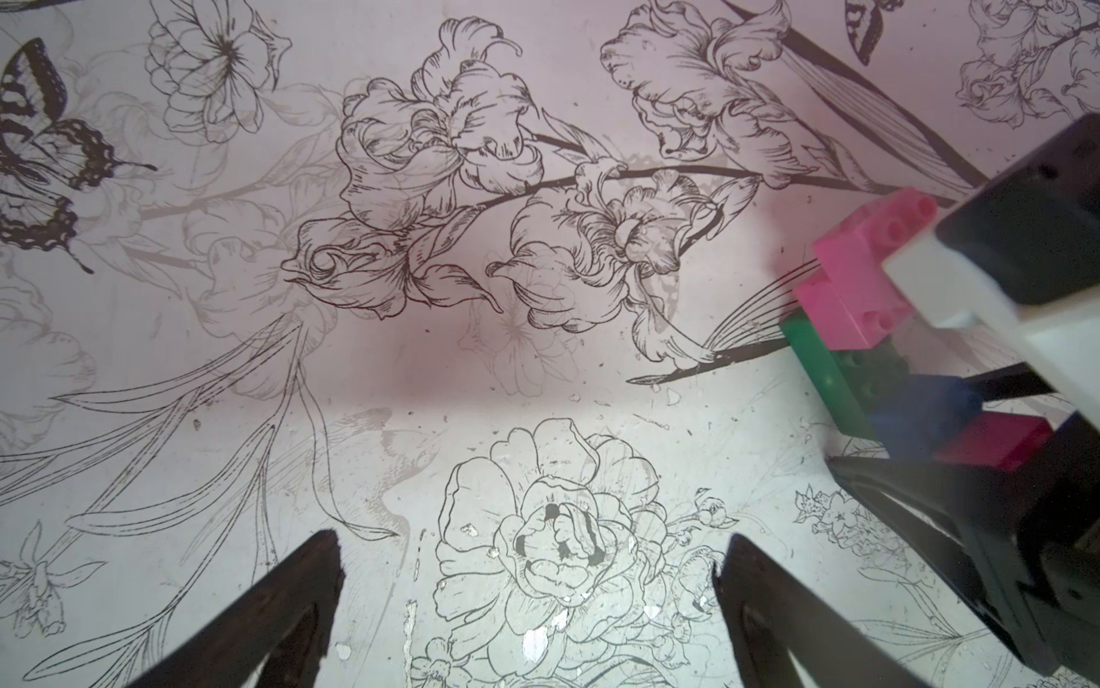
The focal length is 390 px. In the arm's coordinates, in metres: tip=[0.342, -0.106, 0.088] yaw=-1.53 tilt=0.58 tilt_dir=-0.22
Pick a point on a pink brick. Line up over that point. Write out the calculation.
Pink brick: at (849, 331)
Where the gripper would land: (504, 475)
Error right in the picture ≈ 0.133 m
Error up in the picture ≈ 0.057 m
Picture right, in the arm's axes = (cos(yaw), sin(yaw)) = (cos(-1.53), sin(-1.53)) = (0.041, -0.999)
Picture up, in the arm's axes = (-sin(yaw), cos(yaw)) = (0.999, 0.041)
Move = error right × picture right + error up × picture up = 0.133 × (0.041, -0.999) + 0.057 × (0.999, 0.041) = (0.062, -0.131) m
Target = tip + move = (0.342, -0.106) + (0.062, -0.131) = (0.404, -0.237) m
Distance to move = √(0.062² + (-0.131)²) = 0.145 m
Already lined up (within 0.02 m)? 0.145 ≥ 0.02, so no
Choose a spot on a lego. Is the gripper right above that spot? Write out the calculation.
Lego: at (934, 414)
Where the gripper would land: (504, 475)
Error right in the picture ≈ 0.177 m
Error up in the picture ≈ 0.025 m
Picture right, in the arm's axes = (cos(yaw), sin(yaw)) = (cos(-1.53), sin(-1.53)) = (0.041, -0.999)
Picture up, in the arm's axes = (-sin(yaw), cos(yaw)) = (0.999, 0.041)
Move = error right × picture right + error up × picture up = 0.177 × (0.041, -0.999) + 0.025 × (0.999, 0.041) = (0.032, -0.176) m
Target = tip + move = (0.342, -0.106) + (0.032, -0.176) = (0.374, -0.282) m
Distance to move = √(0.032² + (-0.176)²) = 0.179 m
Lined up (within 0.02 m)? 0.179 ≥ 0.02, so no
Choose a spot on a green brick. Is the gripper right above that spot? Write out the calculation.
Green brick: at (857, 378)
Where the gripper would land: (504, 475)
Error right in the picture ≈ 0.154 m
Error up in the picture ≈ 0.039 m
Picture right, in the arm's axes = (cos(yaw), sin(yaw)) = (cos(-1.53), sin(-1.53)) = (0.041, -0.999)
Picture up, in the arm's axes = (-sin(yaw), cos(yaw)) = (0.999, 0.041)
Move = error right × picture right + error up × picture up = 0.154 × (0.041, -0.999) + 0.039 × (0.999, 0.041) = (0.045, -0.152) m
Target = tip + move = (0.342, -0.106) + (0.045, -0.152) = (0.387, -0.258) m
Distance to move = √(0.045² + (-0.152)²) = 0.159 m
Lined up (within 0.02 m)? 0.159 ≥ 0.02, so no
